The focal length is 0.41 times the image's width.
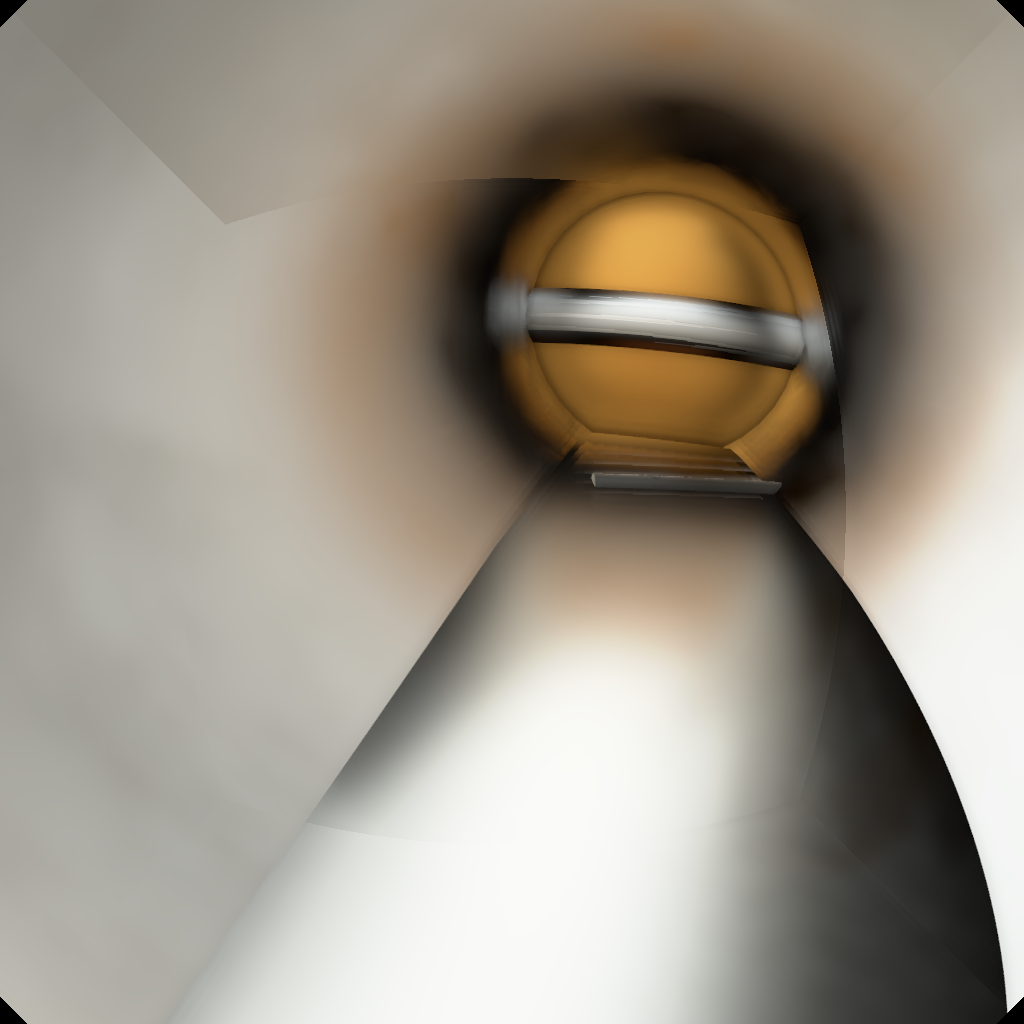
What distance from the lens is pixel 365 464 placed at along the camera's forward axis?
0.150 meters

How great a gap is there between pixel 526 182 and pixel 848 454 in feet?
0.902

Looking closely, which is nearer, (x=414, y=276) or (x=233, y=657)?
(x=233, y=657)

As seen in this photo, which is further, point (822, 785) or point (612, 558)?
point (612, 558)

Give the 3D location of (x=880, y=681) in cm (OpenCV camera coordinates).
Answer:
(12.3, 5.7, 9.6)

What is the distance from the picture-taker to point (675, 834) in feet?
0.221

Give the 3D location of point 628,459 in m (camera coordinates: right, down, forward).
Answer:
(0.090, -0.041, 0.319)

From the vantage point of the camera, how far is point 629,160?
240 mm

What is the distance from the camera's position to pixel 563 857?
65 mm

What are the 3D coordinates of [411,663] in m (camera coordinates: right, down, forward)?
(-0.030, 0.045, 0.118)

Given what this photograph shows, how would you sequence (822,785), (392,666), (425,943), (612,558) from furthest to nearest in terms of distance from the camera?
1. (612,558)
2. (392,666)
3. (822,785)
4. (425,943)

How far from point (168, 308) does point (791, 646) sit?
0.213 m

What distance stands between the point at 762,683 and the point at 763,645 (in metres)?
0.019

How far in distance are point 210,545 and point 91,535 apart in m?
0.032

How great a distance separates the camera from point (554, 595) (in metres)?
0.153

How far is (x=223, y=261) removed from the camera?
0.086 m

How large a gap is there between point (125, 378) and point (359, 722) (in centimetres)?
10.3

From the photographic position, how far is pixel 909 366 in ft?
0.512

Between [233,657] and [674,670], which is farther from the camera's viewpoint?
[674,670]

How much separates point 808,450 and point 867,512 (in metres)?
0.104

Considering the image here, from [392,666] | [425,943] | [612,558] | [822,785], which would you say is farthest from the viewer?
[612,558]

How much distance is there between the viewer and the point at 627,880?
0.193ft

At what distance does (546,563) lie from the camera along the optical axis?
175 mm
